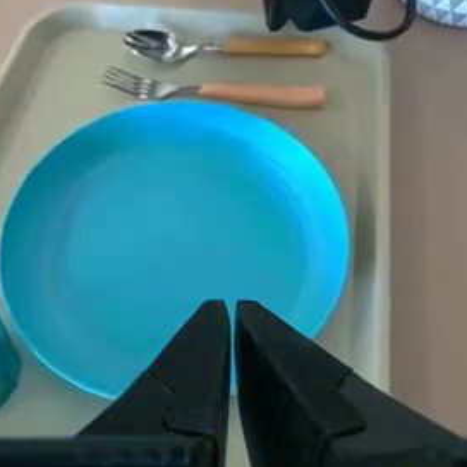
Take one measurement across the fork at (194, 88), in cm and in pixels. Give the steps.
True span ~ 20.9 cm
Edges: (103, 80), (325, 101)
Span in the image = sqrt((325 - 103)**2 + (101 - 80)**2) = 223 px
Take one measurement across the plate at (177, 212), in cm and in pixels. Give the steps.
True span ~ 25.1 cm
Edges: (2, 289), (334, 186)
Span in the image = sqrt((334 - 2)**2 + (289 - 186)**2) = 348 px
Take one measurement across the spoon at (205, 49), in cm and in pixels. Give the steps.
True span ~ 19.1 cm
Edges: (124, 44), (319, 56)
Span in the image = sqrt((319 - 124)**2 + (56 - 44)**2) = 195 px
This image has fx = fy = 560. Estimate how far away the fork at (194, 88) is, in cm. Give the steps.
Distance = focal length * true span / span in the image = 560 * 20.9 / 223 = 52.5 cm
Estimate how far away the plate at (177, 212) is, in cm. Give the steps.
Distance = focal length * true span / span in the image = 560 * 25.1 / 348 = 40.4 cm
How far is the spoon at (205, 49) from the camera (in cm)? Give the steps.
Distance = focal length * true span / span in the image = 560 * 19.1 / 195 = 54.9 cm
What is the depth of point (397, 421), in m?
0.061
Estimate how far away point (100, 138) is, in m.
0.466
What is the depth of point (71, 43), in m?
0.569
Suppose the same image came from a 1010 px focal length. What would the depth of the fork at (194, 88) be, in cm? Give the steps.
Distance = focal length * true span / span in the image = 1010 * 20.9 / 223 = 94.7 cm
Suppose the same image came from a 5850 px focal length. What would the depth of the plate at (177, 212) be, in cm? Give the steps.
Distance = focal length * true span / span in the image = 5850 * 25.1 / 348 = 421.9 cm
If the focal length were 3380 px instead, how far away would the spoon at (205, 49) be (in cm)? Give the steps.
Distance = focal length * true span / span in the image = 3380 * 19.1 / 195 = 331.1 cm
